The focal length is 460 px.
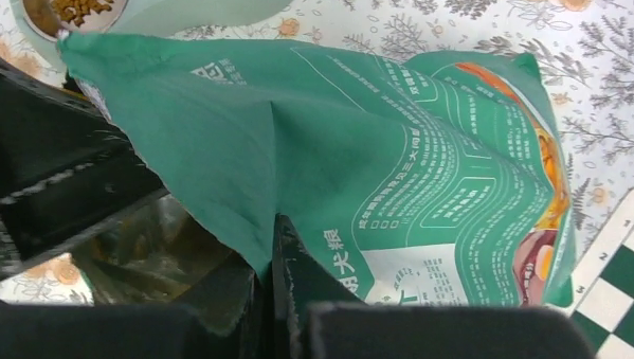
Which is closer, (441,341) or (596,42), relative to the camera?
(441,341)

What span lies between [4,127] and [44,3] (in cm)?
38.0

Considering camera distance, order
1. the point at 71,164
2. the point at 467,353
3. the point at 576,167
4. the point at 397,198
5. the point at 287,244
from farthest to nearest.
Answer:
the point at 576,167
the point at 397,198
the point at 71,164
the point at 287,244
the point at 467,353

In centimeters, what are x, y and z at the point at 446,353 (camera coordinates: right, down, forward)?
(0.9, 1.2, 3.2)

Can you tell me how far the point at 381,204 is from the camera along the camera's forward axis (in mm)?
172

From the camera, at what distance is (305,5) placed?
1.501ft

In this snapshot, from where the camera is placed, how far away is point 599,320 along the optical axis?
0.449m

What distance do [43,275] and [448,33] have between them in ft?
1.573

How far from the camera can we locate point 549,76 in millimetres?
454

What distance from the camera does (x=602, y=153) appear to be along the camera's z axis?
17.84 inches

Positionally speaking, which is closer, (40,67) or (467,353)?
(467,353)

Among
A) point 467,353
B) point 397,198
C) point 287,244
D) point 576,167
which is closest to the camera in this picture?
point 467,353

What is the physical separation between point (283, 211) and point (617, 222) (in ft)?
1.370

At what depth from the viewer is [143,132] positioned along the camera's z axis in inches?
4.75

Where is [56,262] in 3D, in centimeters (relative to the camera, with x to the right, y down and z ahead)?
(-27.2, 8.6, 45.4)

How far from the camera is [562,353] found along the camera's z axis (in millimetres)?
33

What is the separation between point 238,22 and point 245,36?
0.015m

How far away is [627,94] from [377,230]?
40.1 cm

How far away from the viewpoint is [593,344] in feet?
1.473

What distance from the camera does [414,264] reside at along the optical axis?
182mm

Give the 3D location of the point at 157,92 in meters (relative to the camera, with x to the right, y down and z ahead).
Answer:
(-0.047, -0.025, 0.130)

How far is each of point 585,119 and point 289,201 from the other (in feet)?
1.326
